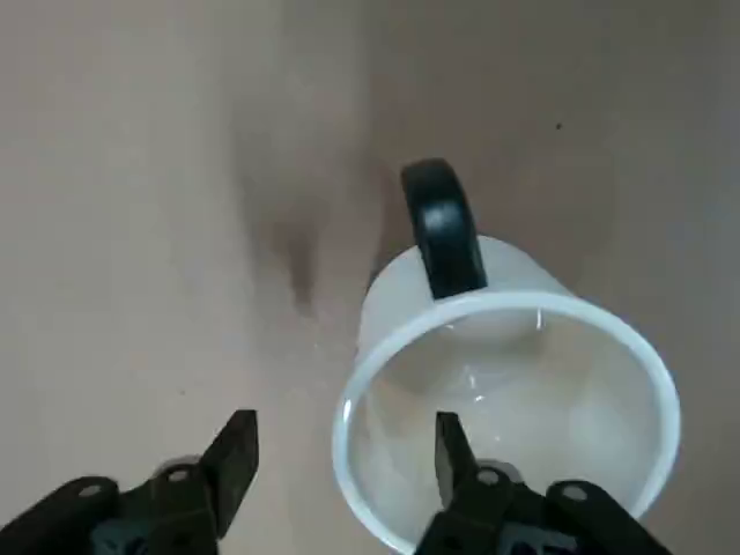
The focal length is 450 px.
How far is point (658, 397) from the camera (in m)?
0.120
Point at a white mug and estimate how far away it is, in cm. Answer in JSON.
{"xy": [509, 393], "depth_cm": 21.0}
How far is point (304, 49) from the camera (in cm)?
17.0
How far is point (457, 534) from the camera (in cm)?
7.8
